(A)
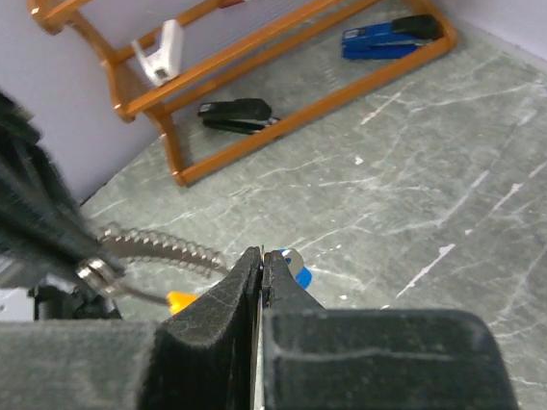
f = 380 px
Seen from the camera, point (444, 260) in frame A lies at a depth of 46.9 centimetres.
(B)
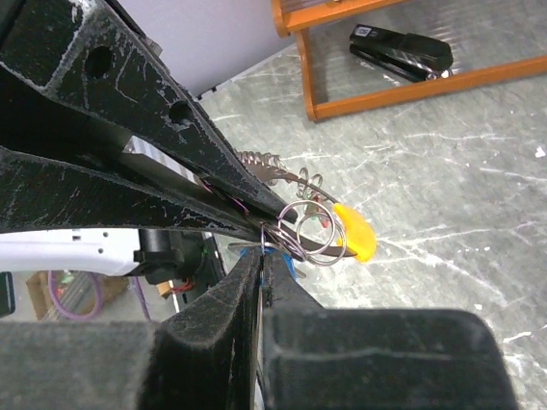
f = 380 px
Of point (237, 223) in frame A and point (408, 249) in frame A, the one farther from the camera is point (237, 223) in frame A.
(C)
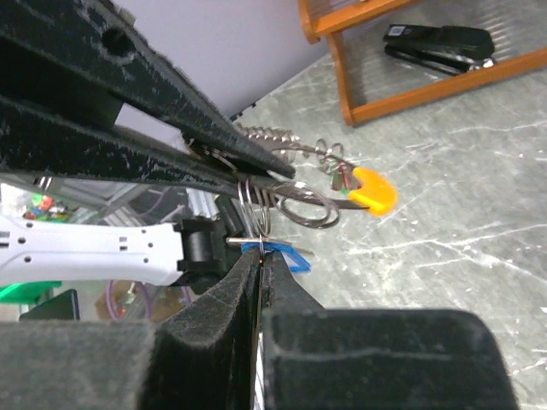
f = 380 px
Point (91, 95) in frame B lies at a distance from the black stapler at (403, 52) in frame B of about 49.7 centimetres.
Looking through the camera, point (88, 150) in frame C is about 10.7 centimetres away.
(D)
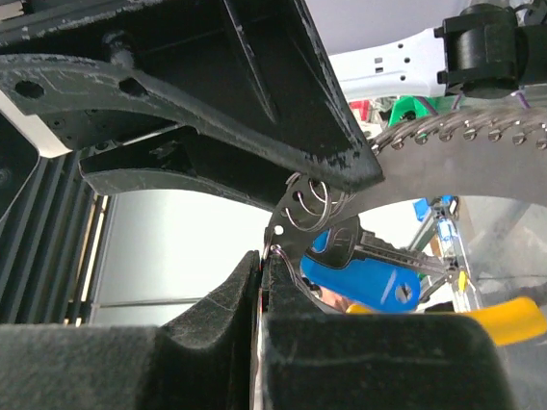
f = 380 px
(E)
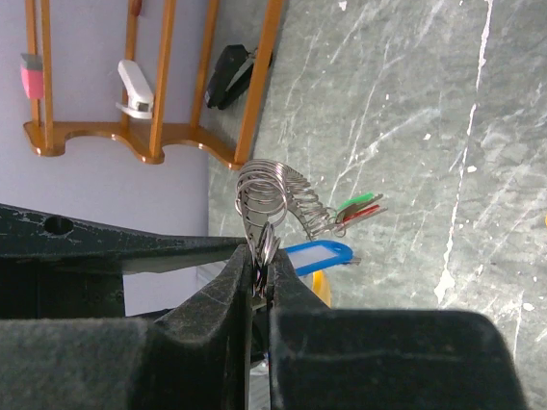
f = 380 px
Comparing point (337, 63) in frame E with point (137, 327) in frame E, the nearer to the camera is point (137, 327) in frame E.
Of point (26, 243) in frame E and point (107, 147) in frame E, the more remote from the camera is point (107, 147) in frame E.
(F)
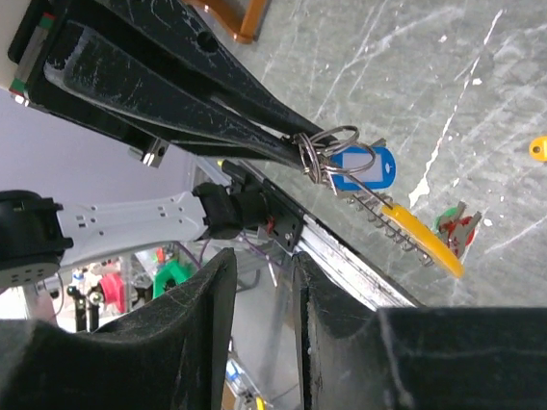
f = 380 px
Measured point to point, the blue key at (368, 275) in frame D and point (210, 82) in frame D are 9.8 centimetres apart.
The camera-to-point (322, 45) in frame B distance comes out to 59.5 centimetres.
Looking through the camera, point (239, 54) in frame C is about 61.0 centimetres away.
